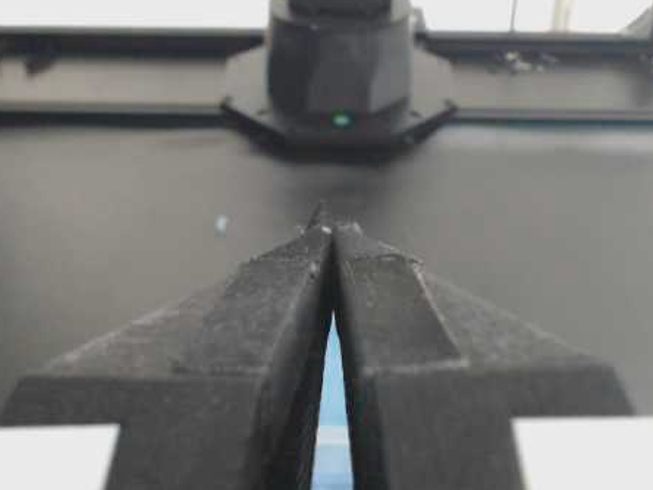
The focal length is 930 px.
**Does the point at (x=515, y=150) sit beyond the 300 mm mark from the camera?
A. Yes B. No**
A

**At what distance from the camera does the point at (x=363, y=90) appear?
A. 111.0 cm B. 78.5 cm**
B

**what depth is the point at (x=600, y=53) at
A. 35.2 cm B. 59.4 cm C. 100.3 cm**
C

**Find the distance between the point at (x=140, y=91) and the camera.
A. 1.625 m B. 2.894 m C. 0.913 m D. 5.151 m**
C

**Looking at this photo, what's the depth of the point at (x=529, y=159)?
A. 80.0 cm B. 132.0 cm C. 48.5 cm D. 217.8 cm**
A

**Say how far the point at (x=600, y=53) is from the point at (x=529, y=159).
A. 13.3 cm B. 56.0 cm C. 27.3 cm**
C

